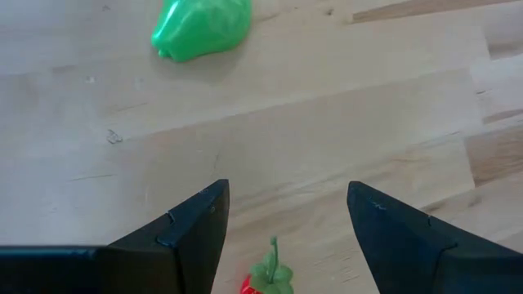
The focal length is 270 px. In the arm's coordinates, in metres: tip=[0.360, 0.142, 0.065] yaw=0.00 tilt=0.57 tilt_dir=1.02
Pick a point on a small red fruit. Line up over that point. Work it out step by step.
Small red fruit: pixel (265, 278)
Spot straight below the gripper: (253, 192)
Error right in the picture ≈ 0.006 m
Error up in the picture ≈ -0.048 m
Picture right, in the arm's axes = (cos(yaw), sin(yaw)) = (cos(0.00), sin(0.00)) = (1.000, 0.000)
Picture up, in the arm's axes = (-sin(yaw), cos(yaw)) = (0.000, 1.000)
Move = error right · picture right + error up · picture up = 0.006 · (1.000, 0.000) + (-0.048) · (0.000, 1.000) = (0.006, -0.048) m
Goal = tip + move = (0.360, 0.142) + (0.006, -0.048) = (0.366, 0.094) m
Distance to move = √(0.006² + (-0.048)²) = 0.048 m
Already lined up (within 0.02 m)? 0.048 ≥ 0.02, so no
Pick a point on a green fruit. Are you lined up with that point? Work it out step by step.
Green fruit: pixel (202, 28)
Spot straight below the gripper: (253, 192)
Error right in the picture ≈ -0.034 m
Error up in the picture ≈ 0.087 m
Picture right, in the arm's axes = (cos(yaw), sin(yaw)) = (cos(0.00), sin(0.00)) = (1.000, 0.000)
Picture up, in the arm's axes = (-sin(yaw), cos(yaw)) = (0.000, 1.000)
Move = error right · picture right + error up · picture up = -0.034 · (1.000, 0.000) + 0.087 · (0.000, 1.000) = (-0.034, 0.087) m
Goal = tip + move = (0.360, 0.142) + (-0.034, 0.087) = (0.326, 0.229) m
Distance to move = √((-0.034)² + 0.087²) = 0.093 m
Lined up (within 0.02 m)? 0.093 ≥ 0.02, so no
